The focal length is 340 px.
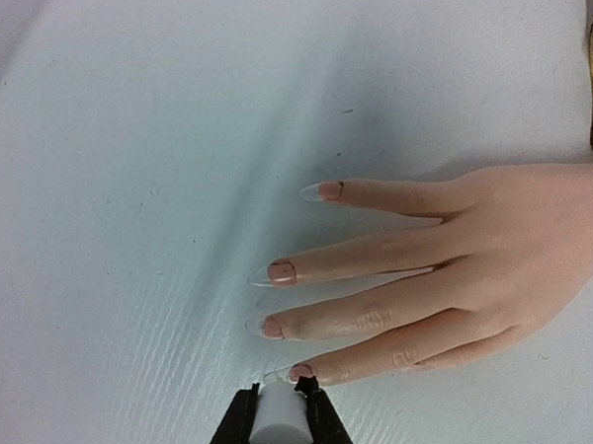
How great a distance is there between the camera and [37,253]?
176 mm

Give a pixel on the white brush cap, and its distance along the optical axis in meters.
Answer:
(280,431), 0.067 meters

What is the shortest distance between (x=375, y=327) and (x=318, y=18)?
0.552 feet

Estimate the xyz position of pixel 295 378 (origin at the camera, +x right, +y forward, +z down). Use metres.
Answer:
(0.000, 0.128, 0.063)

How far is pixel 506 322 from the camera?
11.7 cm

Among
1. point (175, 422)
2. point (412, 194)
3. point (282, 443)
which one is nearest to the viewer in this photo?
point (282, 443)

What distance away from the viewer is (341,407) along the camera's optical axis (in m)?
0.153

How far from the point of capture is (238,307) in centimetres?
16.2

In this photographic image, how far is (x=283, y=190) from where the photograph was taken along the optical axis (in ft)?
0.546

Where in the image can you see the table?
(122, 187)

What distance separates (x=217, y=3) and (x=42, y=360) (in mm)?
261

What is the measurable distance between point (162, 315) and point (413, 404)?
13.9cm

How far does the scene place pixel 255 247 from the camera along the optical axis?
165mm

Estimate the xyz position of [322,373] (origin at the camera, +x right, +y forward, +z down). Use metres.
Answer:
(0.011, 0.125, 0.060)

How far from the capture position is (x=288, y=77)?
17.3 cm

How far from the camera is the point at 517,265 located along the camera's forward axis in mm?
111

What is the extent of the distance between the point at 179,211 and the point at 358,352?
0.112m

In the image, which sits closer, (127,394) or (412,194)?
(412,194)

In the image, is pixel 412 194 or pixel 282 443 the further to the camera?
pixel 412 194
